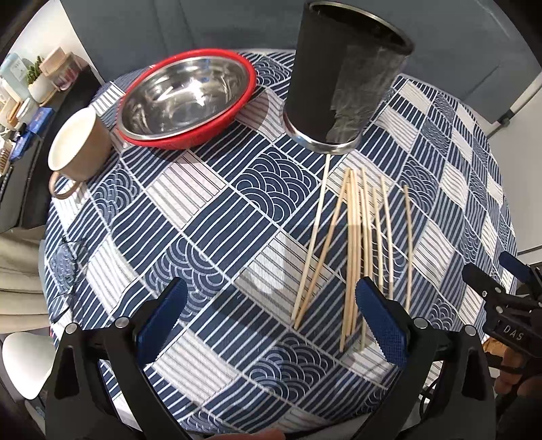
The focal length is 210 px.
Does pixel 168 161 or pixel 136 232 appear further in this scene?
pixel 168 161

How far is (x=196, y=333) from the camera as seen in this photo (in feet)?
0.606

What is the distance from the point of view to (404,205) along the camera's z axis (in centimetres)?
23.5

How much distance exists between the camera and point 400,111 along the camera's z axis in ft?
0.933

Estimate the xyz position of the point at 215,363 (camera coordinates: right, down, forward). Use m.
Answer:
(-0.057, 0.150, 0.177)

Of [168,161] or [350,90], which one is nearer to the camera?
[350,90]

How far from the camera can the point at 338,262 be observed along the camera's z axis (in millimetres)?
213

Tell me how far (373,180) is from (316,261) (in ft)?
0.428

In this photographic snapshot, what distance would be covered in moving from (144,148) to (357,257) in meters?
0.302

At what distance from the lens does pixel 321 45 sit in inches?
4.65

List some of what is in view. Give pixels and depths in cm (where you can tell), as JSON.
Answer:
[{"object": "worktop", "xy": [190, 203], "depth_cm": 22.0}, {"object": "tan mug", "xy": [78, 146]}, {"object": "black cylindrical holder", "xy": [342, 74], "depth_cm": 13.4}]

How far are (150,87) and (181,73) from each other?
4.9 centimetres

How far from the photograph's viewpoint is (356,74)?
0.129 m

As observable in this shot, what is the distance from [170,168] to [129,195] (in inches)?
2.53

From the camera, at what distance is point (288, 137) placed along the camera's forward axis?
9.81 inches

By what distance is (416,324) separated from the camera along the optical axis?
6.2 centimetres

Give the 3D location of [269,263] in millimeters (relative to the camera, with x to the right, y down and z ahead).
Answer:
(-1, 43, 209)

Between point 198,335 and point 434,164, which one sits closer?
point 198,335
